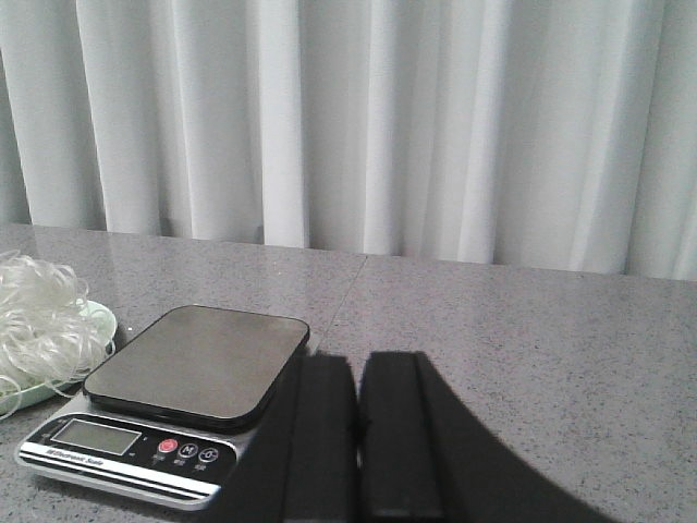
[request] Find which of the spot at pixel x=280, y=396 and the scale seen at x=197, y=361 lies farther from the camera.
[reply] The scale seen at x=197, y=361 is further.
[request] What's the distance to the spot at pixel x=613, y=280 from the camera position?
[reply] Maybe 26.1 in.
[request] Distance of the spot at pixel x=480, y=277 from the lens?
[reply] About 26.4 in.
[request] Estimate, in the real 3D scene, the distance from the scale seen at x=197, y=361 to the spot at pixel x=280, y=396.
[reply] 13.7 in or so.
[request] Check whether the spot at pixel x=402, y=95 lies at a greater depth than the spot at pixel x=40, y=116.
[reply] No.
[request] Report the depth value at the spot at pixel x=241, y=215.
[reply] The spot at pixel x=241, y=215 sits about 31.8 in away.
